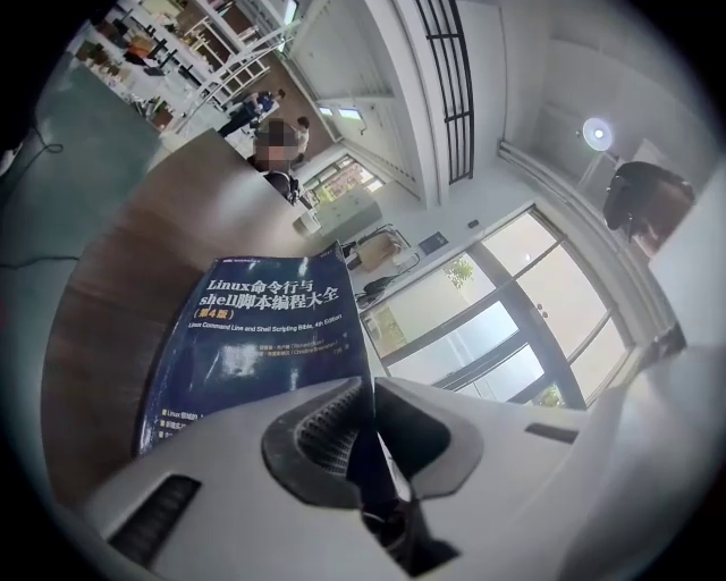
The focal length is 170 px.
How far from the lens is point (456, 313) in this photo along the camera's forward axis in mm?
2570

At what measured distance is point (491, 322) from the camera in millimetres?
2312

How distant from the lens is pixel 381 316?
305.2 centimetres

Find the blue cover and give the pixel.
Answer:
[267, 339]

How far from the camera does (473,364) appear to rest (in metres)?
2.224

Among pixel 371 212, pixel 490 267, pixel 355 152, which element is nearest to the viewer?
pixel 490 267

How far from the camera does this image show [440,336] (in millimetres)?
2546

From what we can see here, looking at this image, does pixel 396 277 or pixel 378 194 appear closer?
pixel 396 277

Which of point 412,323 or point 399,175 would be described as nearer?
point 412,323

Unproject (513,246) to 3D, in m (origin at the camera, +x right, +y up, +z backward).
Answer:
(2.639, 0.847, -2.484)

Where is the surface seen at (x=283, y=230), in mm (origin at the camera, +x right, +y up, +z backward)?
(-278, 210, -522)

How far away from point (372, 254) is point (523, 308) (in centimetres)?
260.1

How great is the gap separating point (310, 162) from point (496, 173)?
5.857 m

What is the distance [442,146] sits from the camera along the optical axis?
6.425 ft

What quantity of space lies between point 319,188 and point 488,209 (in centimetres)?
488.9

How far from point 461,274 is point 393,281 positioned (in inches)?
48.11

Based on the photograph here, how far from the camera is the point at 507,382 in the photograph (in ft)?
6.385

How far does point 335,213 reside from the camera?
3.257 meters
